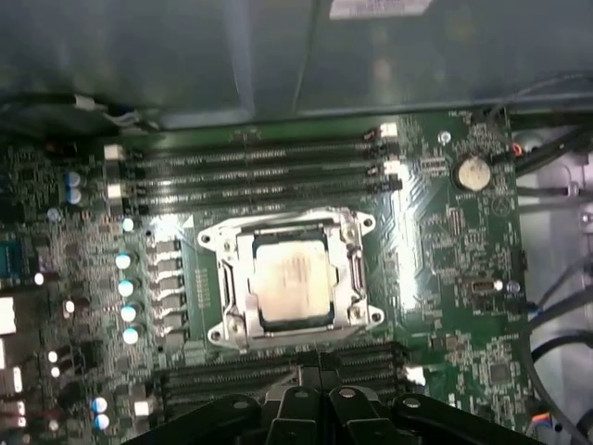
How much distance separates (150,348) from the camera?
0.689 ft

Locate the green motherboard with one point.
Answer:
(446, 260)

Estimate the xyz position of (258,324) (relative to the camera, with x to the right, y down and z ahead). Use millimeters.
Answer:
(-21, 55, 208)

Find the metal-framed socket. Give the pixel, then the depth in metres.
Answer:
(211, 236), 0.211 metres

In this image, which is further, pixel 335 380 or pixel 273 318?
pixel 273 318

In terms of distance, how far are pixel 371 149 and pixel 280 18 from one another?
115 millimetres

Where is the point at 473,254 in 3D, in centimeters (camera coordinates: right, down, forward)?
(10.9, 1.7, 22.5)

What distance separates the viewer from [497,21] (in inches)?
4.95

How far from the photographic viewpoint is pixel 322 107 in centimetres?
20.1

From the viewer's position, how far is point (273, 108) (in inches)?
7.66

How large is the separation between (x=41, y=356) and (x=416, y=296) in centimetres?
22.0

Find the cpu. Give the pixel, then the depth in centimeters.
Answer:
(289, 284), 20.8 centimeters

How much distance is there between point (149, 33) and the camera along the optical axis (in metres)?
0.117

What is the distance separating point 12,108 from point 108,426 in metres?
0.173

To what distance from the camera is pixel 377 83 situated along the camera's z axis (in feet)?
0.572

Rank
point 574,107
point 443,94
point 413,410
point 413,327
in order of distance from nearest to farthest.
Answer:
point 413,410
point 443,94
point 413,327
point 574,107

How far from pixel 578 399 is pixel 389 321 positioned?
0.147 m

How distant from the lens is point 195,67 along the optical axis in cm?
14.4

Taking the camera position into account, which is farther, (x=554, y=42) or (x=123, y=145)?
(x=123, y=145)

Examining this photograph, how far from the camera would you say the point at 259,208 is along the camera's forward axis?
21.4 cm
